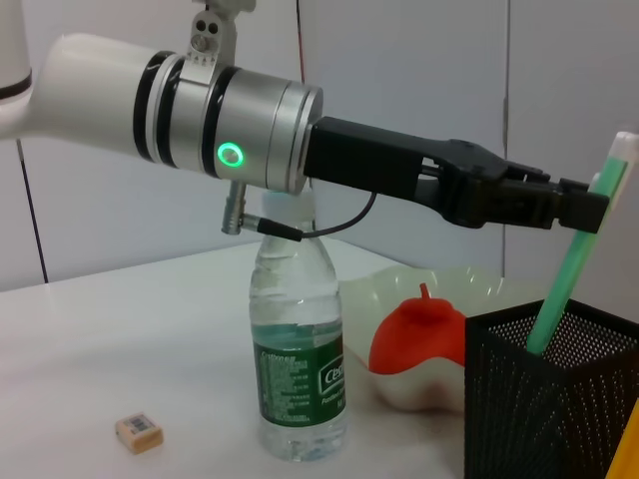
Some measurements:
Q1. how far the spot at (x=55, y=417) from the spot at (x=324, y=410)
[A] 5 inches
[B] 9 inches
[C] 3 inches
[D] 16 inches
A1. B

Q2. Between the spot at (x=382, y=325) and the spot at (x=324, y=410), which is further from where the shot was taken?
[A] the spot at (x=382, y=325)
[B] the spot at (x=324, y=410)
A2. A

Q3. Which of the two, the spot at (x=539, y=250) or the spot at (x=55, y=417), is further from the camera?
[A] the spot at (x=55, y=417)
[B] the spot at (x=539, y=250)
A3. B

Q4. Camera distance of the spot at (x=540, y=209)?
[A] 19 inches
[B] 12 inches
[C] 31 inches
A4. B

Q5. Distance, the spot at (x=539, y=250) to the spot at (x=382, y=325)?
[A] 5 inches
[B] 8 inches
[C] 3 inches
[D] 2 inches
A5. B

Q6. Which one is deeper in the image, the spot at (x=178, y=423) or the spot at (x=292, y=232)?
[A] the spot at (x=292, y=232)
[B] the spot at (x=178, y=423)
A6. B

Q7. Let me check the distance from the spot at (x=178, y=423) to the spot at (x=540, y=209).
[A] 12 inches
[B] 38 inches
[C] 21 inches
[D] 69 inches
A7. A

